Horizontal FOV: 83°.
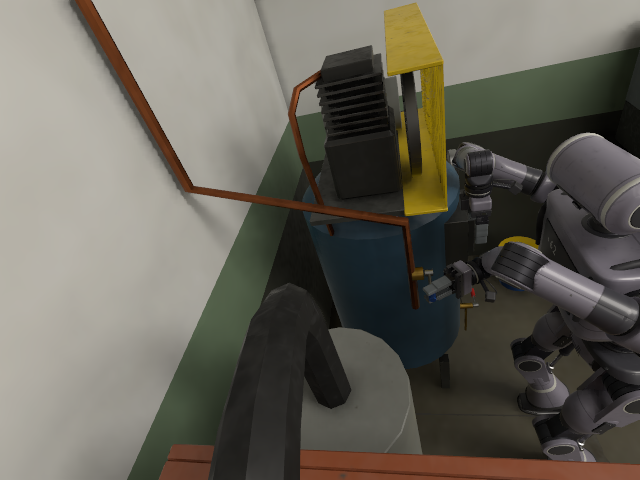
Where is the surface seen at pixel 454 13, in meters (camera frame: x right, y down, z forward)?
(0.603, -1.015, 1.609)

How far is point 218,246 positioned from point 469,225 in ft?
2.84

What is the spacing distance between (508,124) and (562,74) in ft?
1.00

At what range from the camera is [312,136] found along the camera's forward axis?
2.08 metres

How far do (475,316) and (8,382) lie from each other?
216.1 cm

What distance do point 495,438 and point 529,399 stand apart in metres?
0.24

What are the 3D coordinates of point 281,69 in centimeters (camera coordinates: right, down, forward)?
(-19.9, -88.2, 185.8)

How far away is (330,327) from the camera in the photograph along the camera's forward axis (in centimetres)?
236.3

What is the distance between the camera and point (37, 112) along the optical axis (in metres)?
0.61

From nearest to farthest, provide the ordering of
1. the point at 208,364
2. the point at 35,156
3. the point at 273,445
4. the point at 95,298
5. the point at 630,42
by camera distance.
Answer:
the point at 273,445 → the point at 35,156 → the point at 95,298 → the point at 208,364 → the point at 630,42

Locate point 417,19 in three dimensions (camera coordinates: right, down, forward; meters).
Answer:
(0.287, -0.650, 1.058)

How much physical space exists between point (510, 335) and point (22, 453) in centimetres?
212.9

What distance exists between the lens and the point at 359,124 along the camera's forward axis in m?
0.98

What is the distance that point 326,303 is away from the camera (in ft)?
7.76

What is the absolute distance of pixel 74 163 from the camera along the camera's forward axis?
0.67 metres

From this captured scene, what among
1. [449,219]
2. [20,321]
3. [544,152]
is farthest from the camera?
[544,152]

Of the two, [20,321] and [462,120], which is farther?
[462,120]

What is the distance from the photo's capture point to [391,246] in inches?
46.51

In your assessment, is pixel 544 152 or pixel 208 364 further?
pixel 544 152

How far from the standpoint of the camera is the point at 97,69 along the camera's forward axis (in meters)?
0.75

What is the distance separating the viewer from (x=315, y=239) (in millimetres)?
1361

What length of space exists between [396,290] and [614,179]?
753 mm

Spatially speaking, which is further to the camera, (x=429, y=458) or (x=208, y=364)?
(x=208, y=364)
